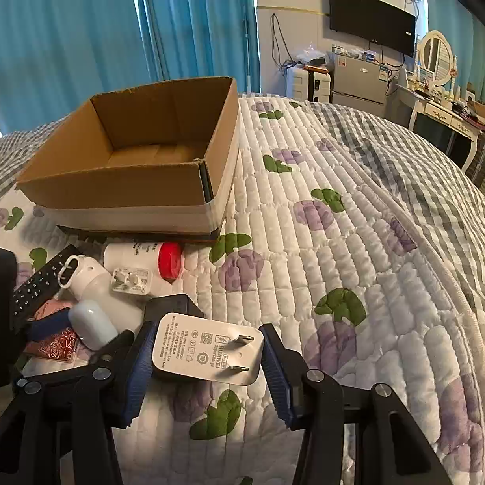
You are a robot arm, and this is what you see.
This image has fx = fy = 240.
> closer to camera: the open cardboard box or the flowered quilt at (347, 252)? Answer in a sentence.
That's the flowered quilt.
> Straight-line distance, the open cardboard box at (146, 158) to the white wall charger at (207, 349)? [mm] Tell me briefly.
Around 312 mm, point to point.
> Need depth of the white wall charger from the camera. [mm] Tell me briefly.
Depth: 101 mm.
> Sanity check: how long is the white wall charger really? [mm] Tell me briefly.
Approximately 47 mm.
